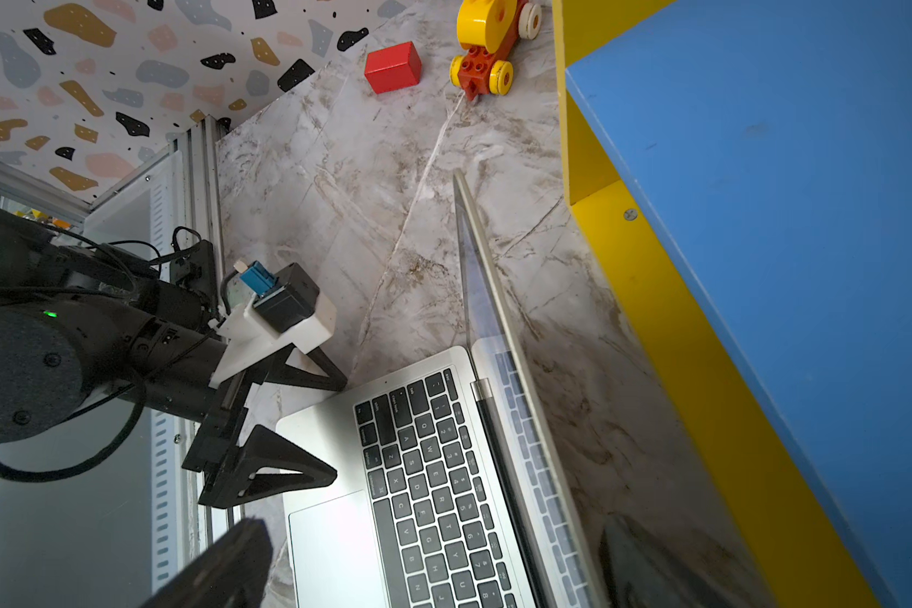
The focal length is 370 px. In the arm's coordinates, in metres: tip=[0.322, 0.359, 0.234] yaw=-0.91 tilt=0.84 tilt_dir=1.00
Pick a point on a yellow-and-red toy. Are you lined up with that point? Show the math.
Yellow-and-red toy: pixel (485, 76)
Spot straight below the gripper: (533, 484)
Offset right in the picture ≈ -0.018 m
Offset up in the picture ≈ 0.351 m
Picture right, in the arm's axes = (cos(yaw), sin(yaw)) = (cos(-0.91), sin(-0.91)) = (0.614, -0.790)
Picture up, in the arm's axes = (-sin(yaw), cos(yaw)) = (0.790, 0.614)
Move = offset right * picture right + offset up * picture up = -0.018 * (0.614, -0.790) + 0.351 * (0.790, 0.614) = (0.266, 0.230) m
Goal = tip + move = (0.322, 0.359) + (0.266, 0.230) = (0.588, 0.589) m
Length of the move = sqrt(0.266^2 + 0.230^2) = 0.352 m
Lined up (within 0.02 m)? 0.352 >= 0.02, so no
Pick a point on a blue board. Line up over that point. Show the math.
Blue board: pixel (777, 119)
Spot straight below the gripper: (533, 484)
Offset right in the picture ≈ 0.126 m
Offset up in the picture ≈ 0.144 m
Picture right, in the arm's axes = (cos(yaw), sin(yaw)) = (cos(-0.91), sin(-0.91)) = (0.614, -0.790)
Picture up, in the arm's axes = (-sin(yaw), cos(yaw)) = (0.790, 0.614)
Move = offset right * picture right + offset up * picture up = 0.126 * (0.614, -0.790) + 0.144 * (0.790, 0.614) = (0.191, -0.011) m
Goal = tip + move = (0.322, 0.359) + (0.191, -0.011) = (0.513, 0.348) m
Length of the move = sqrt(0.191^2 + (-0.011)^2) = 0.191 m
Lined up before the move (within 0.02 m)? 0.191 >= 0.02, so no
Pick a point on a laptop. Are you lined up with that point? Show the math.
Laptop: pixel (441, 561)
Spot straight below the gripper: (533, 484)
Offset right in the picture ≈ -0.075 m
Offset up in the picture ≈ -0.056 m
Picture right, in the arm's axes = (cos(yaw), sin(yaw)) = (cos(-0.91), sin(-0.91)) = (0.614, -0.790)
Picture up, in the arm's axes = (-sin(yaw), cos(yaw)) = (0.790, 0.614)
Move = offset right * picture right + offset up * picture up = -0.075 * (0.614, -0.790) + (-0.056) * (0.790, 0.614) = (-0.090, 0.025) m
Goal = tip + move = (0.322, 0.359) + (-0.090, 0.025) = (0.232, 0.384) m
Length of the move = sqrt((-0.090)^2 + 0.025^2) = 0.093 m
Lined up (within 0.02 m)? 0.093 >= 0.02, so no
